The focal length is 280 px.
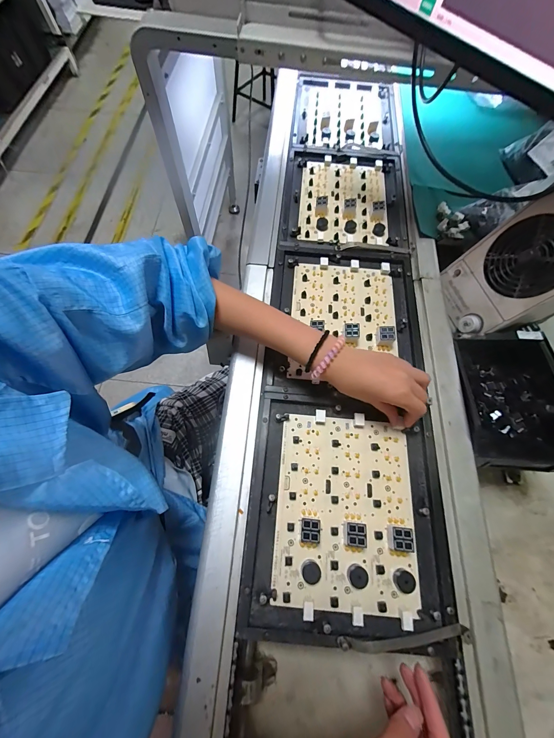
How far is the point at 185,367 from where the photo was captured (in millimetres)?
1262

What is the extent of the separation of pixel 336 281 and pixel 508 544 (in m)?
0.490

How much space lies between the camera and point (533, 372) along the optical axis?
0.433 metres

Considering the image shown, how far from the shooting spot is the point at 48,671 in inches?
7.06

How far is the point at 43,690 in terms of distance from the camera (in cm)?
17.3

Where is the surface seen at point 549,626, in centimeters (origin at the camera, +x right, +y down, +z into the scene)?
(38.2, 36.1, 39.4)

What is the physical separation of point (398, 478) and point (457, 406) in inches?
5.22

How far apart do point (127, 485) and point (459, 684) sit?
0.397 metres

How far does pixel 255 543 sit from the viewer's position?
33.4 cm

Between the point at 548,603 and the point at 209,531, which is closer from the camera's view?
the point at 209,531

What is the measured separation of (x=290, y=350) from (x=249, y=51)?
0.575 m

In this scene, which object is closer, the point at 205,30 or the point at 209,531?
the point at 209,531

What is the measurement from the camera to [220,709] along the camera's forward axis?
27.2 centimetres

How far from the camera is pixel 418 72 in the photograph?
1.617 feet

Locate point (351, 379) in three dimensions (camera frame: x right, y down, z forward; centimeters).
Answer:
(8.9, 1.2, 33.4)

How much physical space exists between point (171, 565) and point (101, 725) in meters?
0.142

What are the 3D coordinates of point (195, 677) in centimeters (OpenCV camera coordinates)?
(-8.1, 30.6, 27.9)

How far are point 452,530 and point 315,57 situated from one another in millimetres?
782

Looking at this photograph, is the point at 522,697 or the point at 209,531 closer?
the point at 209,531

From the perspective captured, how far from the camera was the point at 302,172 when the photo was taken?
0.574m

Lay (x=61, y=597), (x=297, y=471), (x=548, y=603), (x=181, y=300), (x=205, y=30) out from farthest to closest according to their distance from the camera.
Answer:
(x=205, y=30) > (x=548, y=603) > (x=297, y=471) > (x=181, y=300) > (x=61, y=597)

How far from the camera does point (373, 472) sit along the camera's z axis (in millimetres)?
365

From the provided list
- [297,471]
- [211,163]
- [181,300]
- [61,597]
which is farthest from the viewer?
[211,163]
